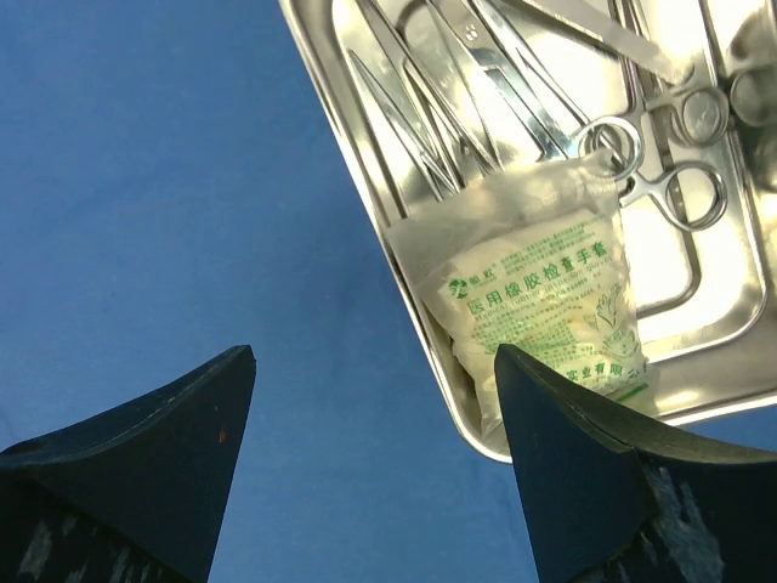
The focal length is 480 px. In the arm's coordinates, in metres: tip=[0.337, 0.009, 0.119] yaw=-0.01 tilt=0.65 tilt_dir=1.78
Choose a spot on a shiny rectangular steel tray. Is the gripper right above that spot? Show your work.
Shiny rectangular steel tray: pixel (698, 286)
Spot straight below the gripper: (400, 306)
Error right in the picture: about 0.136 m
Error up in the picture: about 0.003 m
Picture right, in the arm's axes = (cos(yaw), sin(yaw)) = (cos(-0.01), sin(-0.01)) = (1.000, -0.010)
Picture up, in the arm's axes = (-sin(yaw), cos(yaw)) = (0.010, 1.000)
Move = error right * picture right + error up * picture up = 0.136 * (1.000, -0.010) + 0.003 * (0.010, 1.000) = (0.136, 0.002) m
Goal = tip + move = (0.337, 0.009) + (0.136, 0.002) = (0.473, 0.011) m
Length of the move = sqrt(0.136^2 + 0.002^2) = 0.136 m
Lined up (within 0.02 m)? 0.136 >= 0.02, so no
